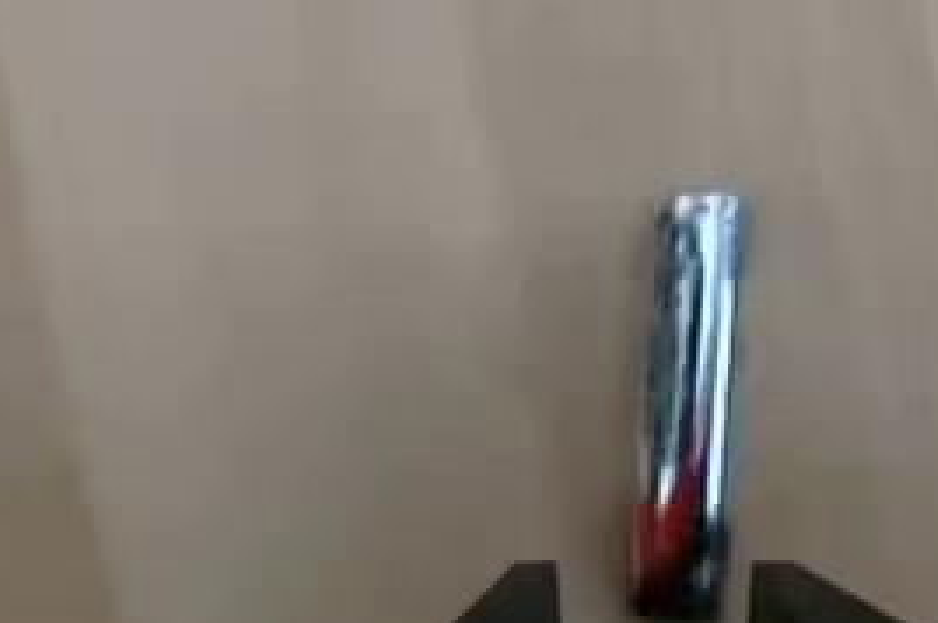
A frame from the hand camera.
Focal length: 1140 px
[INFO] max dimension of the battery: 42 mm
